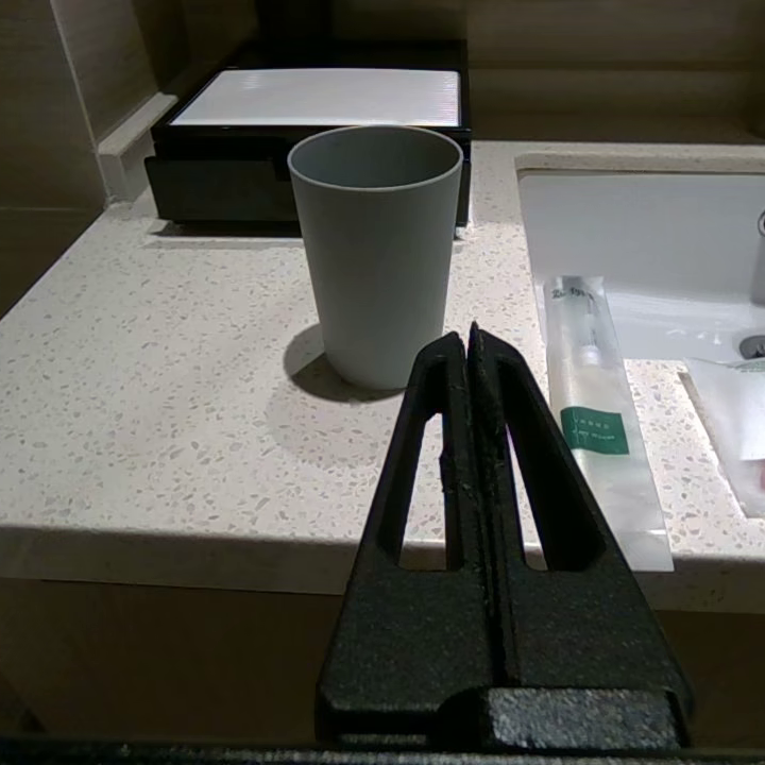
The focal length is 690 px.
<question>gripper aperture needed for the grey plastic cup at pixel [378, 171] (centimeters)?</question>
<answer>6.5 cm.</answer>
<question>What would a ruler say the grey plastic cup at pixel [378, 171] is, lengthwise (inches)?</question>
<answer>5.0 in.</answer>
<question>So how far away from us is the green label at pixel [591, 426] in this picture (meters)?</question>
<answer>0.314 m.</answer>
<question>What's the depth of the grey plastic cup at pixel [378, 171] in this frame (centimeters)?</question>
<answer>34.3 cm.</answer>
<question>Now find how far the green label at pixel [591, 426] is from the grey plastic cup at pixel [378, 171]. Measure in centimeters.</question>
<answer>16.2 cm.</answer>
